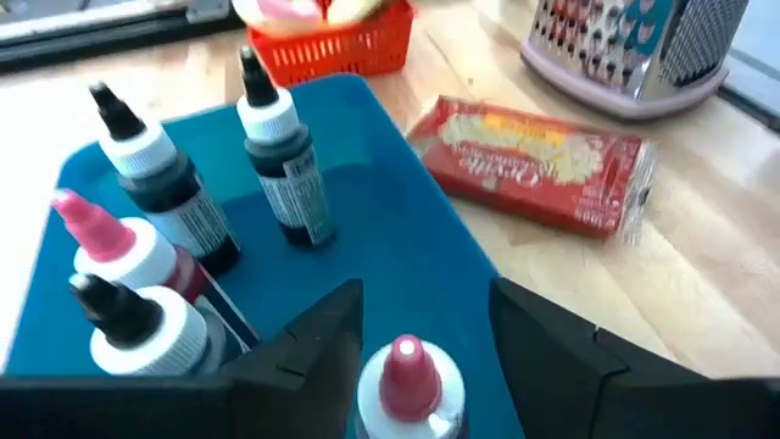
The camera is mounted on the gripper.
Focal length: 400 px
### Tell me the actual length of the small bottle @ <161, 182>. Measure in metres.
0.115 m

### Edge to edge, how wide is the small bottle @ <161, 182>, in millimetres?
33 mm

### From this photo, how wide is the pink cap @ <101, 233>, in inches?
0.5 in

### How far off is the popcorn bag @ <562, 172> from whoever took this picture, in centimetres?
26.0 cm

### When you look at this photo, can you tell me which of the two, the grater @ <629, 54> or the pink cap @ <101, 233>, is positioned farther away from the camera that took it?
the grater

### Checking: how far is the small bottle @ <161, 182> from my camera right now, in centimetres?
18.9 cm

